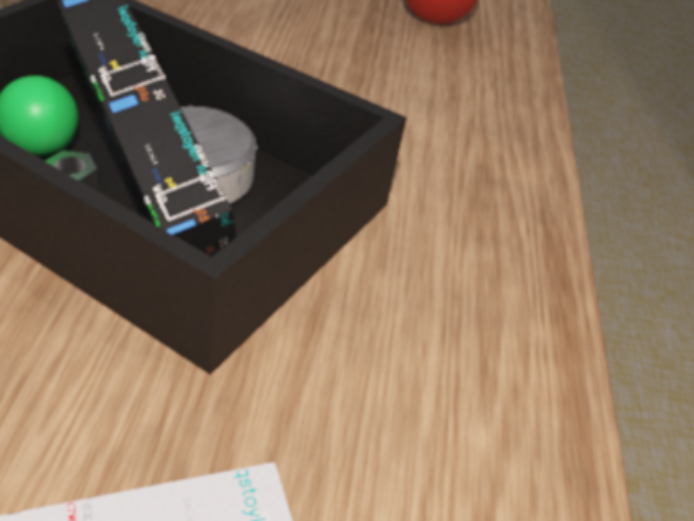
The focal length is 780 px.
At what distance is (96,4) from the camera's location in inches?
20.47

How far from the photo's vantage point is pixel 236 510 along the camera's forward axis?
36.1cm

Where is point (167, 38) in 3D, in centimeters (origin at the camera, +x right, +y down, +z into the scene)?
(-13.7, -16.9, 58.0)

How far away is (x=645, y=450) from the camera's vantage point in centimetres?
135.6

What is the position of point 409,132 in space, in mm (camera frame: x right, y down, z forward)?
(51, -105, 643)

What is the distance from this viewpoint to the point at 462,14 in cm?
77.7

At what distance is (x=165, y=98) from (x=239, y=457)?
227 millimetres

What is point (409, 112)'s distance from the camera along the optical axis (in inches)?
26.23

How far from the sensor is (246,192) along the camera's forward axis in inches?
21.42

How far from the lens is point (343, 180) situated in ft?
1.54

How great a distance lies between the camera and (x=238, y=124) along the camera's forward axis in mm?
550

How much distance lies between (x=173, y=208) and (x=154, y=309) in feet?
0.20

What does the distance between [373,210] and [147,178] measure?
6.48 inches

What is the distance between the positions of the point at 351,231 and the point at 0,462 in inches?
10.19

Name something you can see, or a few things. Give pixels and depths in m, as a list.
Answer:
- ball [37,116]: 0.508 m
- box [147,121]: 0.474 m
